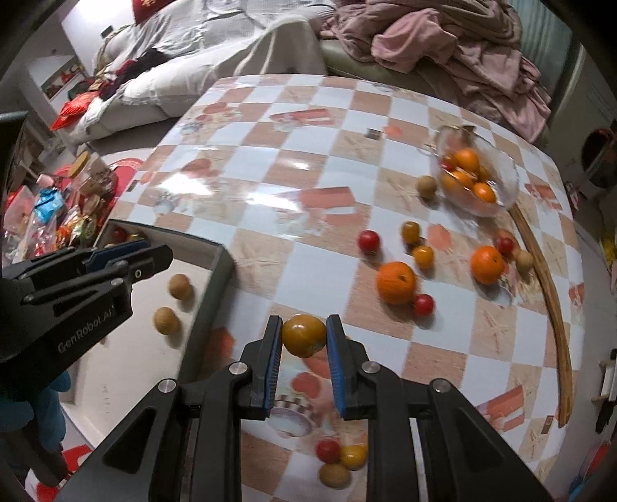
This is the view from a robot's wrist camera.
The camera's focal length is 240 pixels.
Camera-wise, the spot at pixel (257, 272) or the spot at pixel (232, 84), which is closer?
The spot at pixel (257, 272)
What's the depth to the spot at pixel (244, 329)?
Approximately 8.2 in
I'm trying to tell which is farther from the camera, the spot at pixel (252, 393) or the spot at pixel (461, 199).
The spot at pixel (461, 199)
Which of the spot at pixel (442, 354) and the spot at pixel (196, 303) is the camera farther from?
The spot at pixel (196, 303)
